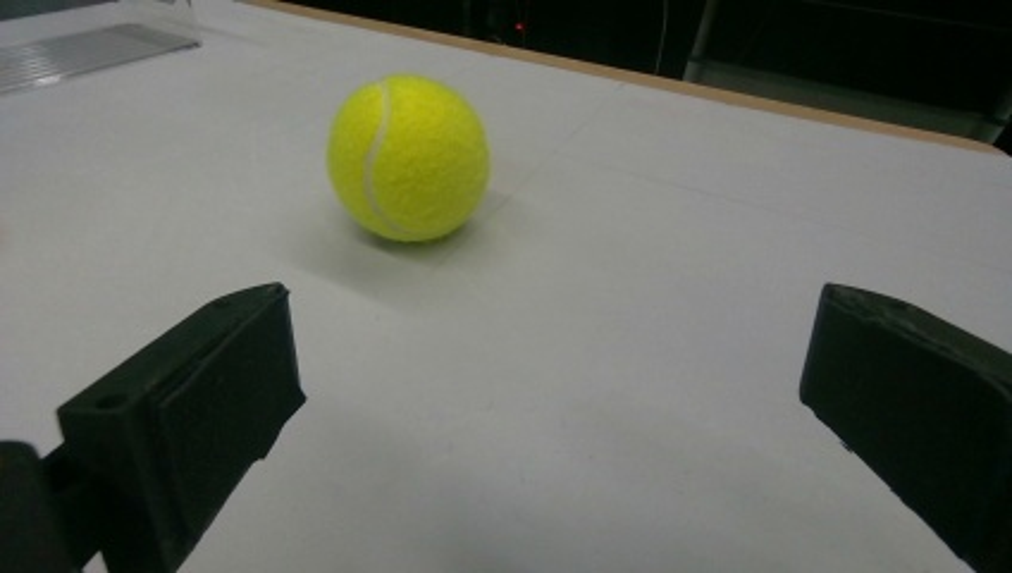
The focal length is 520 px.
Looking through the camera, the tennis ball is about 7.3 in away.
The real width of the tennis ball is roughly 2.4 in.
